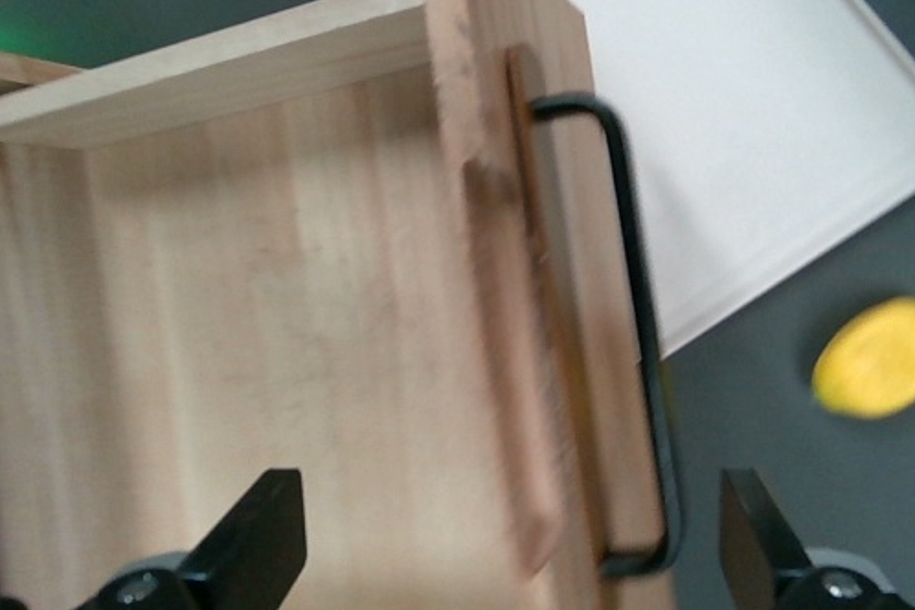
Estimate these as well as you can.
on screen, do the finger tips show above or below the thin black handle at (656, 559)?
above
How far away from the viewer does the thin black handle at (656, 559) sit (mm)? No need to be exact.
~244 mm
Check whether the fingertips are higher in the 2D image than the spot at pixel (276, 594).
yes
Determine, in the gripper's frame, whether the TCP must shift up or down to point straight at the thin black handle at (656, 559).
down
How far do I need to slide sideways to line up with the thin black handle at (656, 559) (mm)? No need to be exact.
47 mm to the right
